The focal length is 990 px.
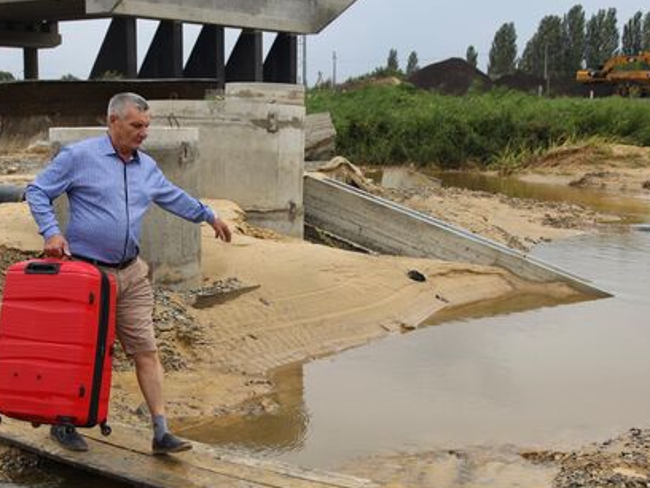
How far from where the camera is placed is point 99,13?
3180 cm

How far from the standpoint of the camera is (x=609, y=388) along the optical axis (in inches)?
322

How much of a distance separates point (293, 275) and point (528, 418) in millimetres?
3325

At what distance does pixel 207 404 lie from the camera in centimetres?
710

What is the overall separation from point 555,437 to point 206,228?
479cm

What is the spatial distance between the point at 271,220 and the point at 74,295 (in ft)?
27.6

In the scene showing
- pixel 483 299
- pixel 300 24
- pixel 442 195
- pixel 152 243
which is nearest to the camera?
pixel 152 243

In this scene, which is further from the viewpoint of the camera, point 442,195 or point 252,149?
point 442,195

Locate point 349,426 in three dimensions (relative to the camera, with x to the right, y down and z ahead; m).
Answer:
(0.17, 1.29, 6.98)

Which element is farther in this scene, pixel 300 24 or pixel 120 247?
pixel 300 24

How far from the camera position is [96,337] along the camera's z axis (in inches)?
185

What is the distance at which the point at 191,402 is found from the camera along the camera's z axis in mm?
7058

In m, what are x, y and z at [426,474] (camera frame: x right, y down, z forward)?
(0.60, 1.37, 5.94)

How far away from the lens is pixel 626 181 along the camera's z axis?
26193 mm

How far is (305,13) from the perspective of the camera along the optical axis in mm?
34786

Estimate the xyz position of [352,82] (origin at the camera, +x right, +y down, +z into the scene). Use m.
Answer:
(1.68, -10.04, 62.27)

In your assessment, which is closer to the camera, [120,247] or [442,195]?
[120,247]

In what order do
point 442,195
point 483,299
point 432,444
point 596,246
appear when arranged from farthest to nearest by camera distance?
point 442,195 → point 596,246 → point 483,299 → point 432,444

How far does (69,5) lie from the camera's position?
35.9 metres

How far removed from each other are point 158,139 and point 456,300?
12.5 feet

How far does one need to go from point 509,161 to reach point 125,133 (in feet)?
82.2

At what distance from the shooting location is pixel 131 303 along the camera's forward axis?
16.7 feet

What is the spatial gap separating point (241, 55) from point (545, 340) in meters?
28.7
